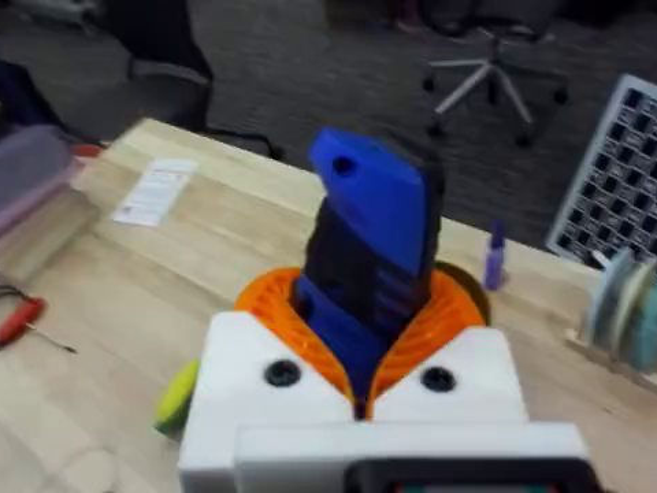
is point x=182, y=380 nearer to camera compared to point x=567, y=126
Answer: yes
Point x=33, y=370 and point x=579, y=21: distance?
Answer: 10.6 ft
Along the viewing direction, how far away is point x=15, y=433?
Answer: 2.0 ft
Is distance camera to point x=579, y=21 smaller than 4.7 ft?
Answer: no
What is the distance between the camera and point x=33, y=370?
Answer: 2.2 ft
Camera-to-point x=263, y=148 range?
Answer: 8.2 ft
